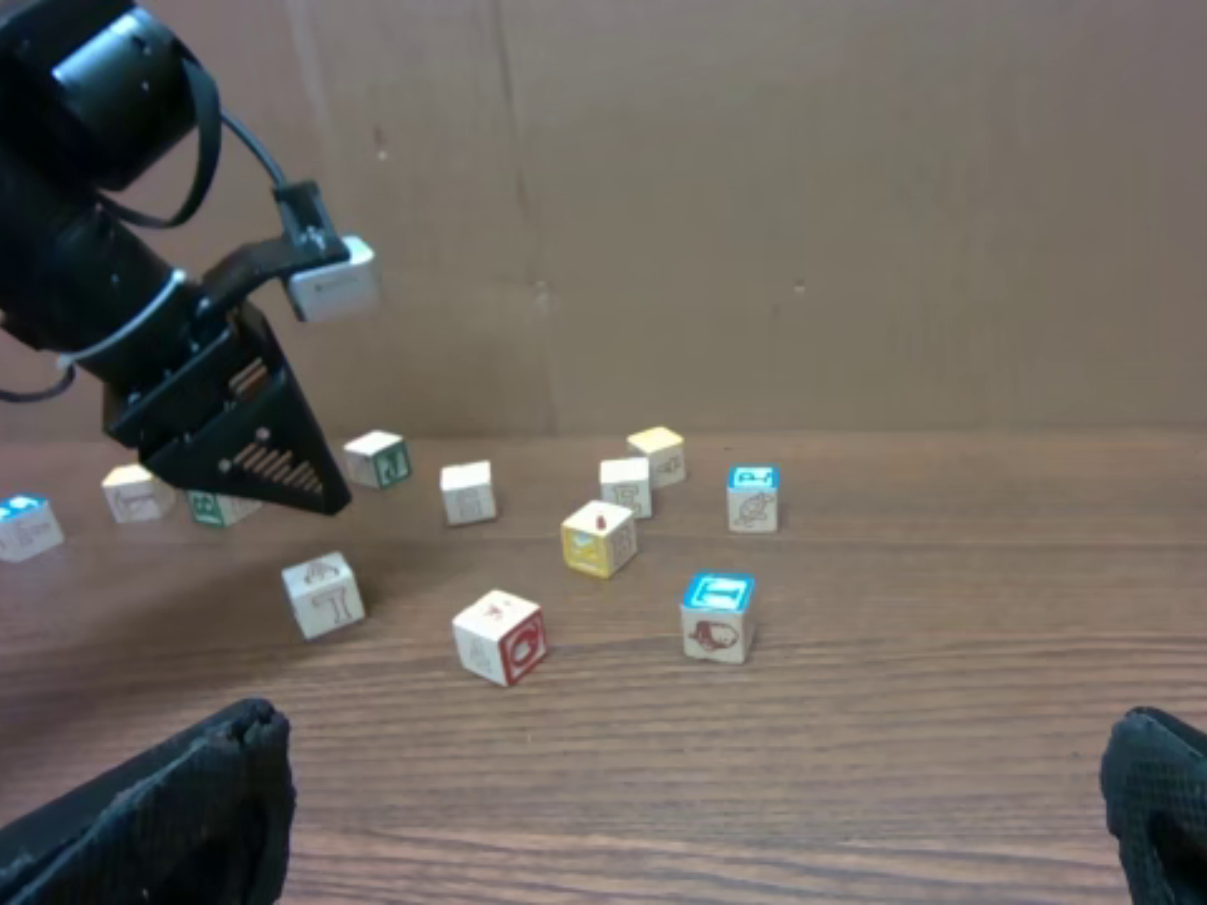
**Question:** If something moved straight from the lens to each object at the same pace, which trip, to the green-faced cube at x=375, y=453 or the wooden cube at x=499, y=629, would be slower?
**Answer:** the green-faced cube

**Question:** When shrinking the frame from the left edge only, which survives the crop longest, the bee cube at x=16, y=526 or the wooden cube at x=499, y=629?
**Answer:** the wooden cube

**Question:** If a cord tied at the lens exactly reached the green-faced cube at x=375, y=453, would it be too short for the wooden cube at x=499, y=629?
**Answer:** no

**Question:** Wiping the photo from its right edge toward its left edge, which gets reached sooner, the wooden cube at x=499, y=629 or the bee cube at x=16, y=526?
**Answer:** the wooden cube

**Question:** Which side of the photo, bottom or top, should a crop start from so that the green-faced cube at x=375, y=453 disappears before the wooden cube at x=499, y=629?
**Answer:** top

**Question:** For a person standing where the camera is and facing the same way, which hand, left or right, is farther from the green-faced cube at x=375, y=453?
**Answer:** right

